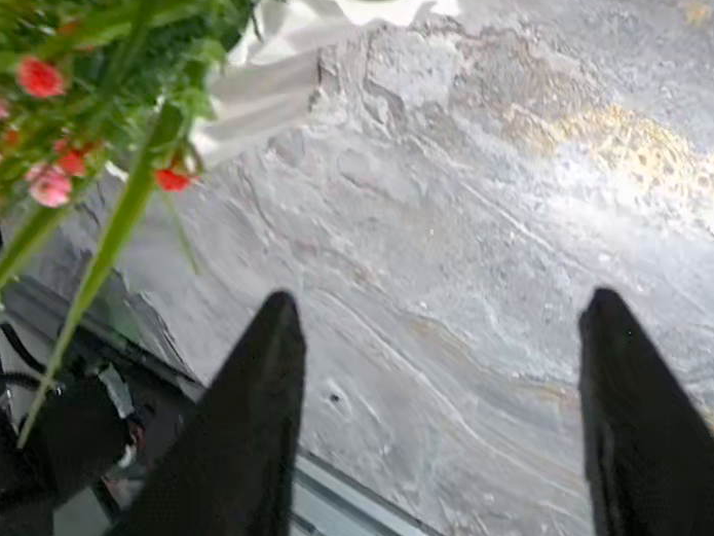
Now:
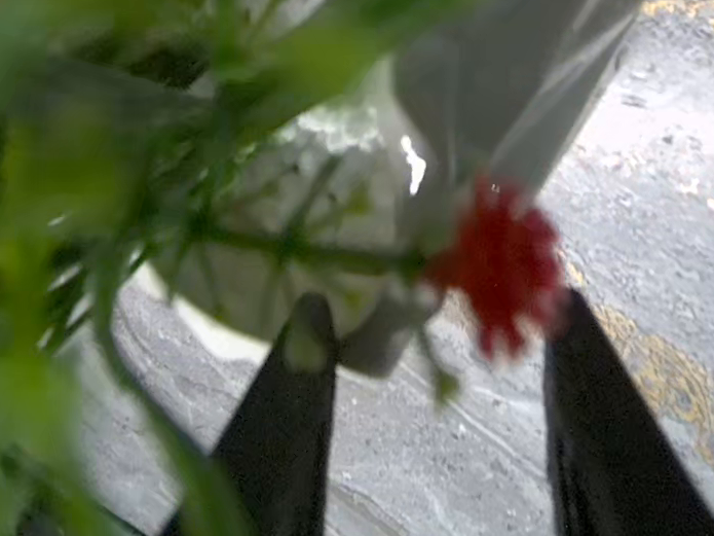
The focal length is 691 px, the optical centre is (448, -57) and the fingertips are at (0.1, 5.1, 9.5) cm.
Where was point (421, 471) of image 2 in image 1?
[481, 285]
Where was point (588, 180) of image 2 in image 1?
[599, 3]
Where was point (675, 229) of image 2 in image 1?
[657, 29]
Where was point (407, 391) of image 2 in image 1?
[472, 211]
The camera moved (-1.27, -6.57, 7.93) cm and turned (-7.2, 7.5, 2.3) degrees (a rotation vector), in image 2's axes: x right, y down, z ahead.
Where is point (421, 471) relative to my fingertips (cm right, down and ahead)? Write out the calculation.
Match in image 1: (481, 285)
Lens distortion: small
Without the rotation = (481, 285) rotated by (7.2, -7.5, -2.3) degrees = (402, 183)
Disparity in y = 183 - 471 = -288 px
Pixels from centre = 183 - (-57) = 240 px
Depth = (focal length · move down - pixels from centre · move ahead) / disparity = (691 · (-6.57) - 240 · 7.93) / (-288) = (-4539.87 - 1903.2) / (-288) = -6443.07 / (-288) = 22.4 cm
Right of the camera ≈ -0.8 cm
Down from the camera ≈ 16.0 cm
Offset = (right, down, depth) - fingertips = (-0.8, 16.0, 22.4) - (0.1, 5.1, 9.5) = (-0.9, 10.9, 12.9) cm
Between the fingers? no
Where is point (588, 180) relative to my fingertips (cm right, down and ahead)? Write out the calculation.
Match in image 1: (599, 3)
Lens distortion: small
Without the rotation = (599, 3) rotated by (7.2, -7.5, -2.3) degrees = (507, -89)
Disparity in y = -89 - 180 = -269 px
Pixels from centre = -89 - (-57) = -32 px
Depth = (focal length · move down - pixels from centre · move ahead) / disparity = (691 · (-6.57) - (-32) · 7.93) / (-269) = (-4539.87 - (-253.76)) / (-269) = -4286.11 / (-269) = 15.9 cm
Right of the camera ≈ 3.2 cm
Down from the camera ≈ 5.1 cm
Offset = (right, down, depth) - fingertips = (3.2, 5.1, 15.9) - (0.1, 5.1, 9.5) = (3.1, 0.0, 6.4) cm
Between the fingers? no
